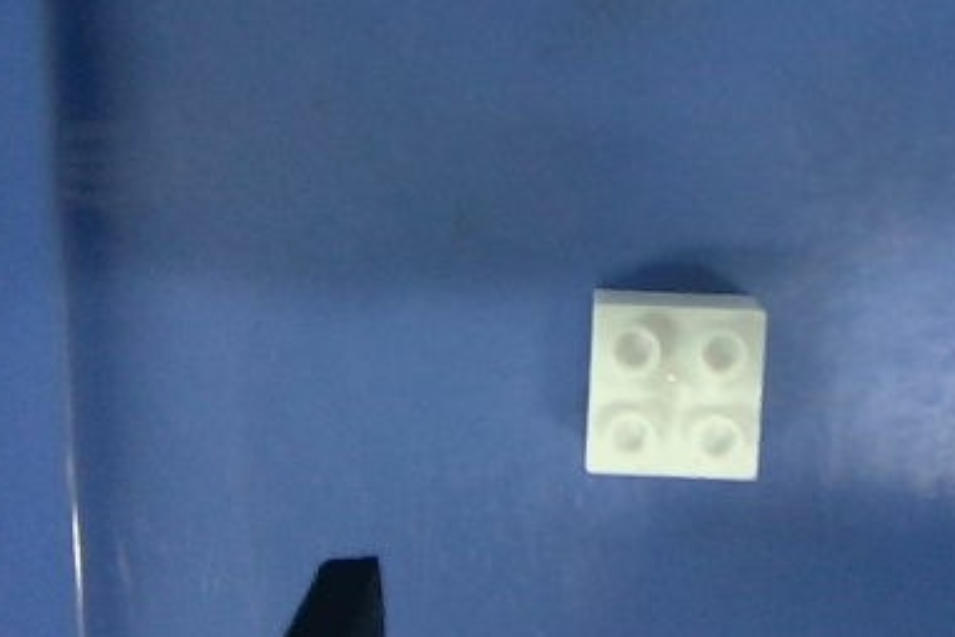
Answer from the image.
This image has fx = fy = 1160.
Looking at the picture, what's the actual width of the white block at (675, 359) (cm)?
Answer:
Something like 3.5 centimeters.
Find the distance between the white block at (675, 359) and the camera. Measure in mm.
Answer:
The camera is 237 millimeters from the white block at (675, 359).
